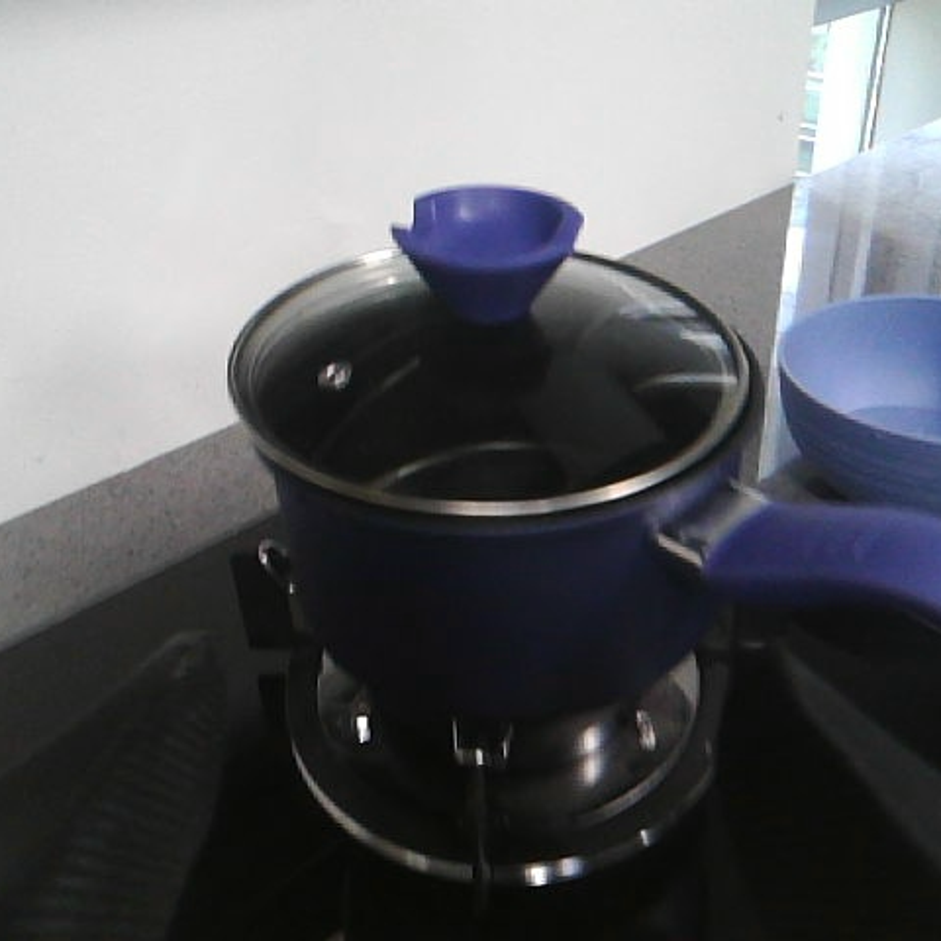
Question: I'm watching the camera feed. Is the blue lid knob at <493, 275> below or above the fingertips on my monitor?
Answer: above

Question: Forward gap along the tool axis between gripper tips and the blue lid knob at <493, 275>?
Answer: 7.0 in

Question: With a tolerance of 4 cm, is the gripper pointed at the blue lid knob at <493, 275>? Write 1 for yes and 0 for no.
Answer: 1

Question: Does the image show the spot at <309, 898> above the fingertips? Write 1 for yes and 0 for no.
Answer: 0

